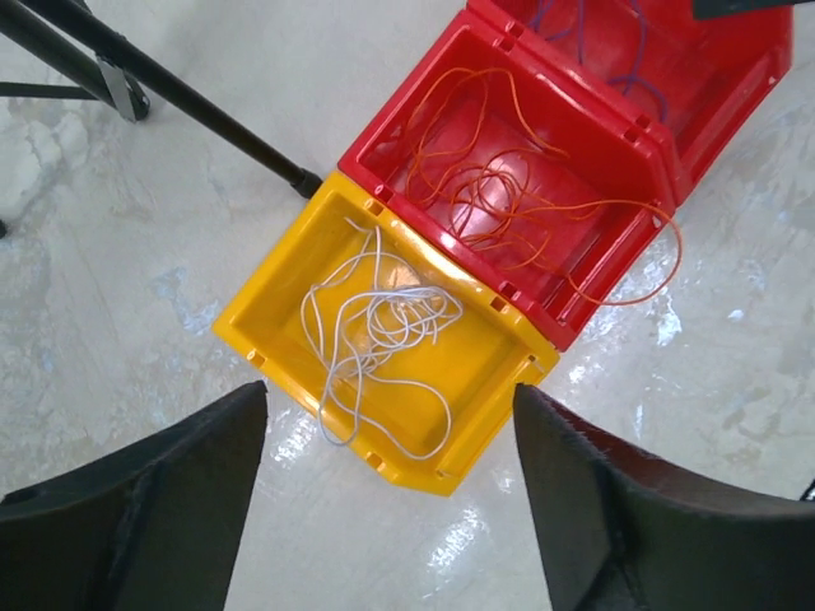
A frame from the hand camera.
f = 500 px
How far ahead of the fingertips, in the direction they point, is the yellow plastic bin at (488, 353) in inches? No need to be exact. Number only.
5

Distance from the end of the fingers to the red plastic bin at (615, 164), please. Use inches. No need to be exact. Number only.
9

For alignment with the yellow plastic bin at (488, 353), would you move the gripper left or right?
right

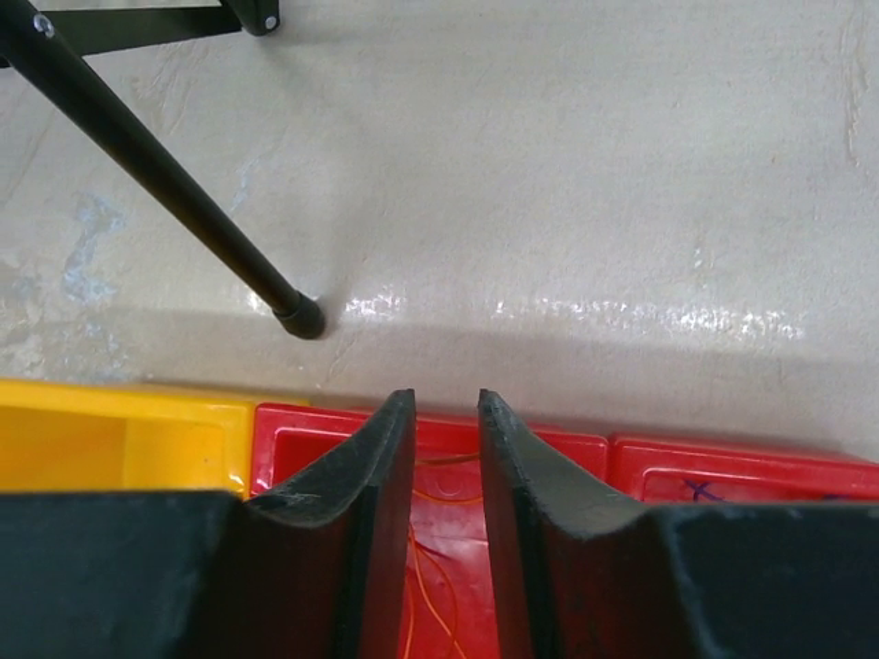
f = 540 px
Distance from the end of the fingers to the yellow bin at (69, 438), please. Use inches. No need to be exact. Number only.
8

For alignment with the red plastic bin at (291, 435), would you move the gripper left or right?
left

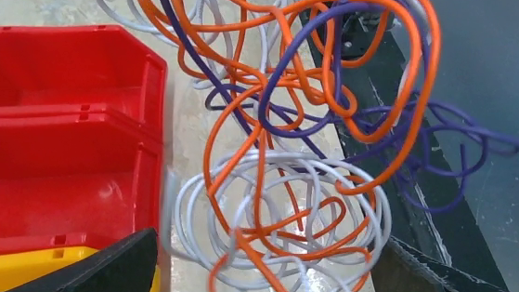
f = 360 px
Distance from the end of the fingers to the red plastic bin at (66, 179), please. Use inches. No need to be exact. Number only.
12

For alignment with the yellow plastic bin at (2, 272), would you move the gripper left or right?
left

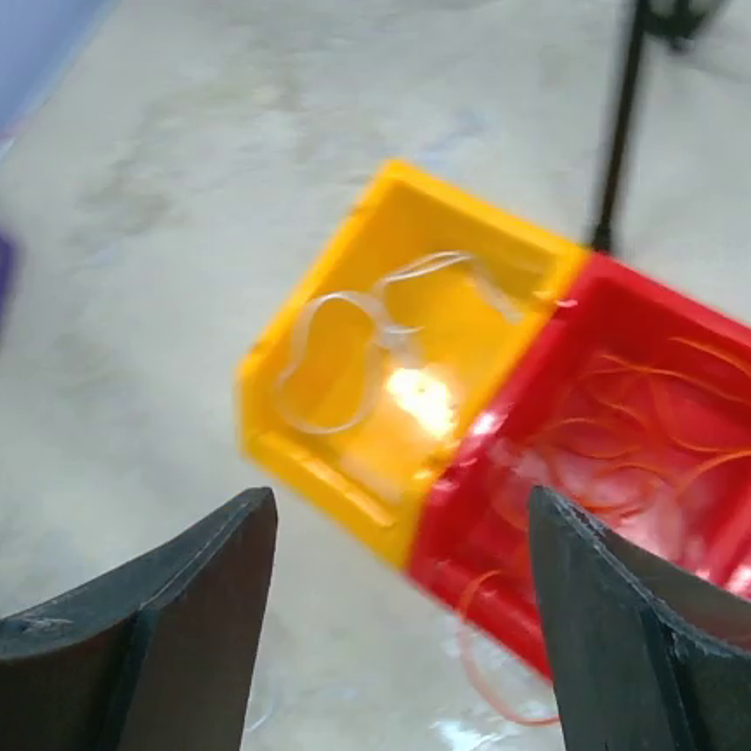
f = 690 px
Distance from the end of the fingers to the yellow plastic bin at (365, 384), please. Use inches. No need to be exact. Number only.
11

